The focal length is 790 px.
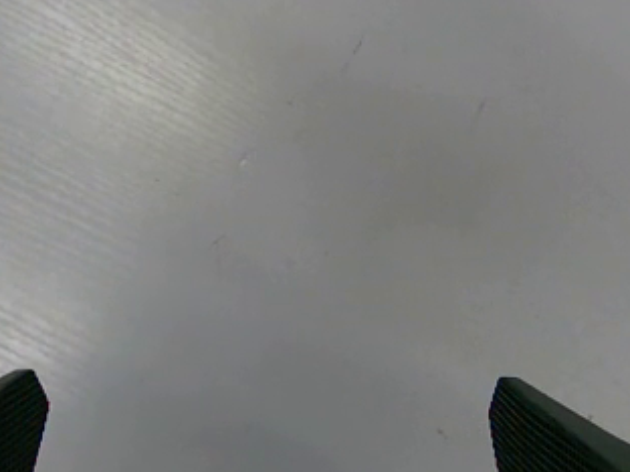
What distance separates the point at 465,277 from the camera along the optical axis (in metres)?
0.374

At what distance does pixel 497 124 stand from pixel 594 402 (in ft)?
0.480

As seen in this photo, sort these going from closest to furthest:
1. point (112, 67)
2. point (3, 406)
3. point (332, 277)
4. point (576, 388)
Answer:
point (3, 406) < point (112, 67) < point (332, 277) < point (576, 388)

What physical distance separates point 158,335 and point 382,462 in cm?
12.3

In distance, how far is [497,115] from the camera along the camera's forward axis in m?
0.371

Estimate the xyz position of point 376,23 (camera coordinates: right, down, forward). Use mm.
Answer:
(27, -94, 358)

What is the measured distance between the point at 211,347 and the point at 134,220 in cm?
6.6

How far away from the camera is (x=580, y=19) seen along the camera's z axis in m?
0.375

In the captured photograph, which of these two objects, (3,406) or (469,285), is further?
(469,285)

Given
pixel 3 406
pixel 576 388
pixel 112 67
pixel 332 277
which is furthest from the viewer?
pixel 576 388

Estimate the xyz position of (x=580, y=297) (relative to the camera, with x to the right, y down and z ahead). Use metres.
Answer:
(0.128, 0.030, 0.385)

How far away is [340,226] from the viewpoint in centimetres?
36.1

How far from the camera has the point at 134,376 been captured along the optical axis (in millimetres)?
350

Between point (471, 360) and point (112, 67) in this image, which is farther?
point (471, 360)

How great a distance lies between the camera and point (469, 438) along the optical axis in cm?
38.0

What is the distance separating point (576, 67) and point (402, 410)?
0.590ft

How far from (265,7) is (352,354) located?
16.0cm

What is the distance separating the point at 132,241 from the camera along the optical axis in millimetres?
345

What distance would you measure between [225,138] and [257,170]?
0.020 meters

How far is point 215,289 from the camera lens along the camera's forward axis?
13.90 inches

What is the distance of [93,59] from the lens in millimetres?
337

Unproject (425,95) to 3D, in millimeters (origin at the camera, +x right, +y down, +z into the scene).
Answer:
(49, -63, 364)
